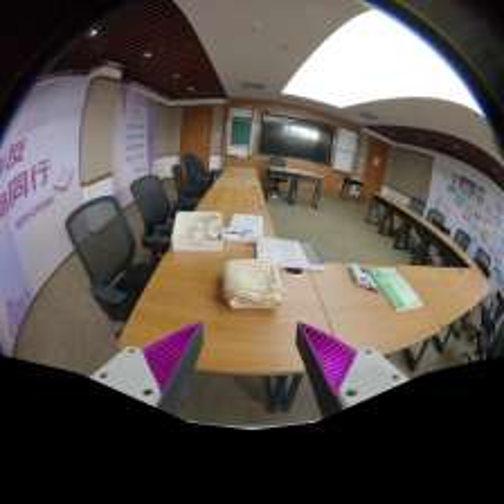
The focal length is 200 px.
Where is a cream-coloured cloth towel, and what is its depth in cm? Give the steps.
Position in the image: (248, 282)
Opposite edges: (223, 283), (280, 283)
Size in the image = 280 − 223 = 57 px
Actual size ≈ 17.3 cm
Distance = focal length × actual size / size in the image = 200 × 17.3 / 57 = 60.7 cm
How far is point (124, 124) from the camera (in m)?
2.429
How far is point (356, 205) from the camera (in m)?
5.360
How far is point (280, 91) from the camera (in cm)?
333.5
